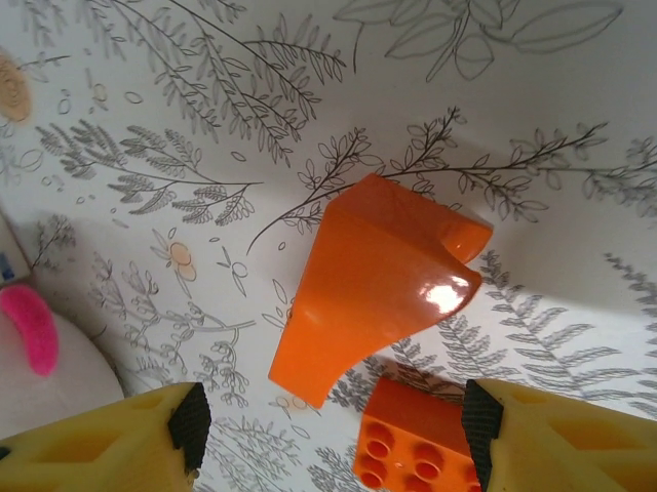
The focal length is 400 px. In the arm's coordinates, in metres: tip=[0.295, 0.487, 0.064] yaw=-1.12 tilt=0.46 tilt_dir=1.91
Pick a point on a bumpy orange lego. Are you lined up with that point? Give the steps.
Bumpy orange lego: at (416, 446)
Going straight down, the gripper lands at: (359, 363)
Offset right in the image ≈ 0.014 m
Offset up in the image ≈ -0.038 m
Image right, in the arm's axes = (cos(yaw), sin(yaw)) = (cos(-1.12), sin(-1.12)) = (0.436, -0.900)
Image up, in the arm's axes = (-sin(yaw), cos(yaw)) = (0.900, 0.436)
Move = offset right × image right + offset up × image up = 0.014 × (0.436, -0.900) + (-0.038) × (0.900, 0.436) = (-0.028, -0.029) m
Target = tip + move = (0.295, 0.487) + (-0.028, -0.029) = (0.267, 0.458) m
Length of the move = √((-0.028)² + (-0.029)²) = 0.040 m
Lined up (within 0.02 m)? 0.040 ≥ 0.02, so no
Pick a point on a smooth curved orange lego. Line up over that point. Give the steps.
Smooth curved orange lego: at (375, 278)
Going straight down, the gripper lands at: (359, 363)
Offset right in the image ≈ 0.004 m
Offset up in the image ≈ 0.026 m
Image right, in the arm's axes = (cos(yaw), sin(yaw)) = (cos(-1.12), sin(-1.12)) = (0.436, -0.900)
Image up, in the arm's axes = (-sin(yaw), cos(yaw)) = (0.900, 0.436)
Move = offset right × image right + offset up × image up = 0.004 × (0.436, -0.900) + 0.026 × (0.900, 0.436) = (0.025, 0.008) m
Target = tip + move = (0.295, 0.487) + (0.025, 0.008) = (0.320, 0.495) m
Length of the move = √(0.025² + 0.008²) = 0.026 m
Lined up to begin with (within 0.02 m)? 0.026 ≥ 0.02, so no
